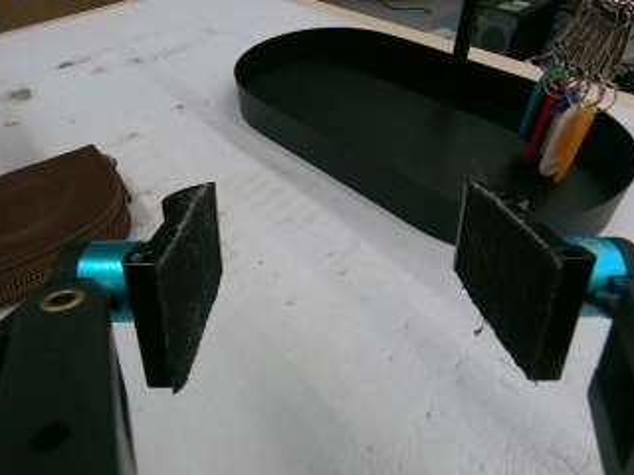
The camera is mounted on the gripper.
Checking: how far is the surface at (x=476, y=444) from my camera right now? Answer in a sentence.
It's roughly 6.5 in from the lens.
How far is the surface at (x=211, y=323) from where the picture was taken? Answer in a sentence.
The camera is 8.0 in from the surface at (x=211, y=323).
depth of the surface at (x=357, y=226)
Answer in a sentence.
I'd estimate 9.8 in.
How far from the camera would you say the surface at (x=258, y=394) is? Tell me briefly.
Approximately 7.0 in.
